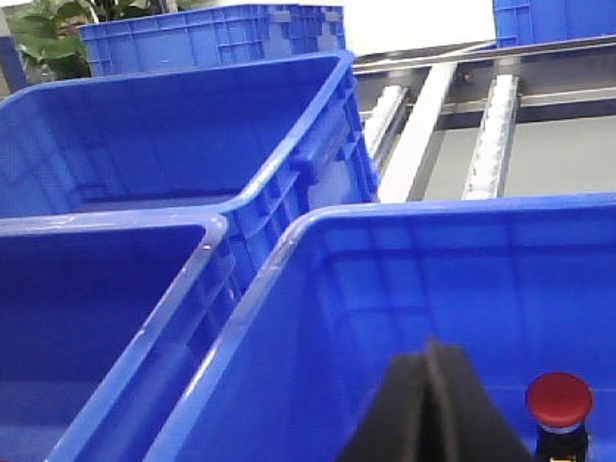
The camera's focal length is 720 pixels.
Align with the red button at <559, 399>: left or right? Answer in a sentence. To reach the red button at <559, 399>, the hand has to go right.
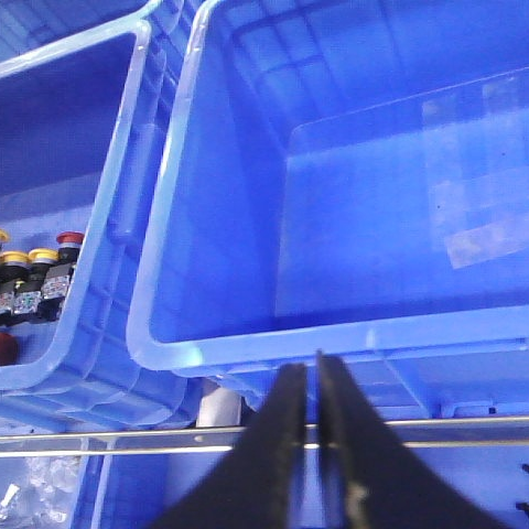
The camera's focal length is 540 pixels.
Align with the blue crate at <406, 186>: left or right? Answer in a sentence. To reach the blue crate at <406, 186>, the hand has to go right.
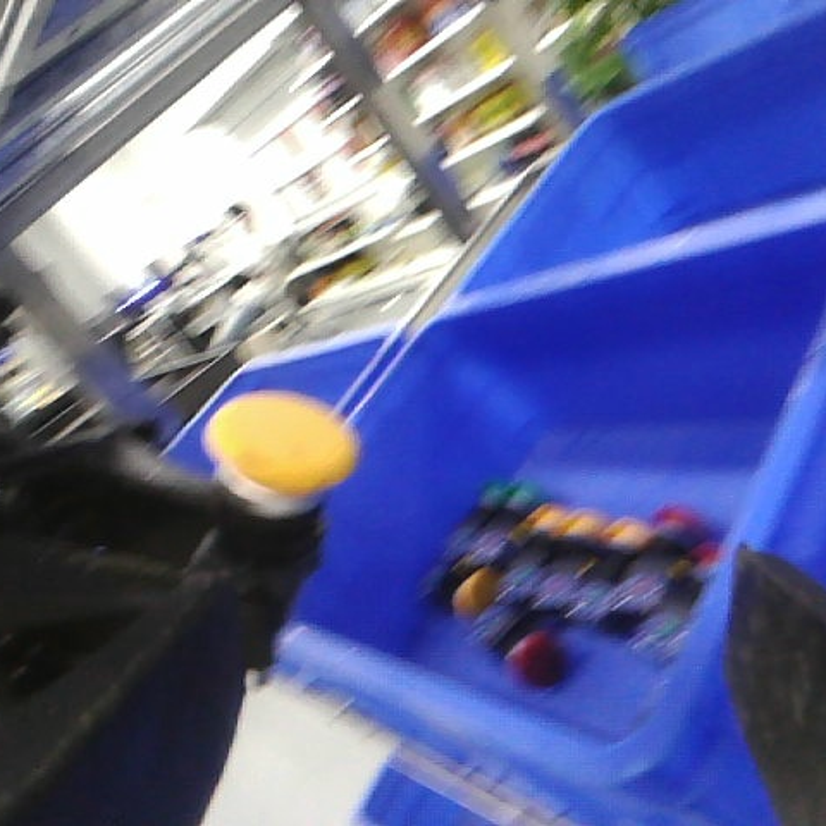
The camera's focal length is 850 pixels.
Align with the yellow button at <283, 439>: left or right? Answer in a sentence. To reach the yellow button at <283, 439>, the hand has to go left.
